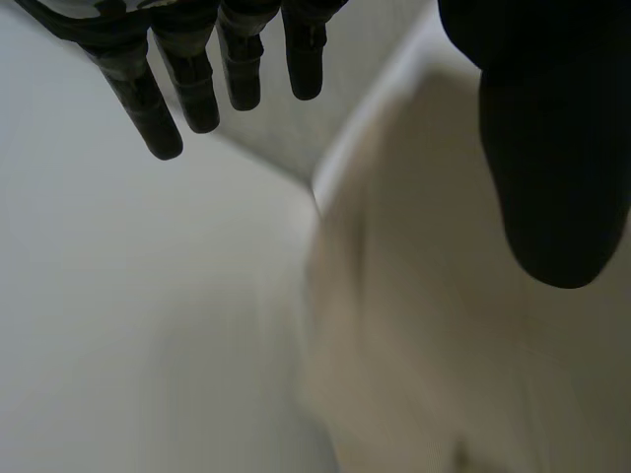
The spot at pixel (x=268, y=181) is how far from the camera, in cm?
Roughly 59.7 centimetres.
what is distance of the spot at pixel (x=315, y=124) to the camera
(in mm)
Maybe 597 millimetres.
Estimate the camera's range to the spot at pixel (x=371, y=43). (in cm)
It's roughly 55.2 centimetres from the lens.
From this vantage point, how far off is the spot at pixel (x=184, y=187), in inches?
Looks like 19.2 inches.
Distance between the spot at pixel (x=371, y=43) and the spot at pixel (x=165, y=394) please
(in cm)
About 51.6 centimetres.
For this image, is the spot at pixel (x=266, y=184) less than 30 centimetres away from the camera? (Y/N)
N
